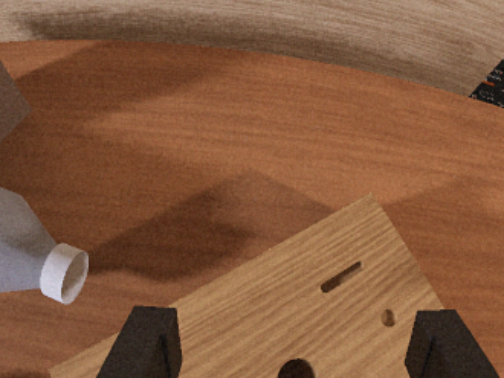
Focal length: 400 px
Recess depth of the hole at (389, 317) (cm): 0.3
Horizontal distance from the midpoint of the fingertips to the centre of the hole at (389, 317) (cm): 6.1
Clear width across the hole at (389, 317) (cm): 0.9
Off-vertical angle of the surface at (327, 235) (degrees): 90
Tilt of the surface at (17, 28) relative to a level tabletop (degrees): 90
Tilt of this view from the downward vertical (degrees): 23
